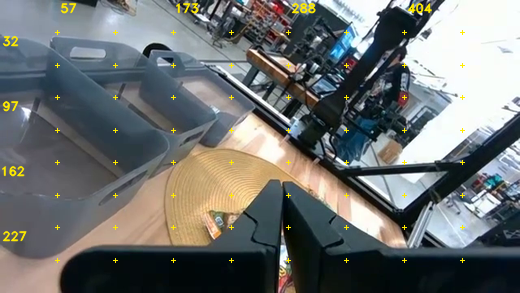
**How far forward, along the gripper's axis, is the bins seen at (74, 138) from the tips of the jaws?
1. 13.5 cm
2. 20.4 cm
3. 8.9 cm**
2. 20.4 cm

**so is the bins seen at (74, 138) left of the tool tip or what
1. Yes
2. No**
1. Yes

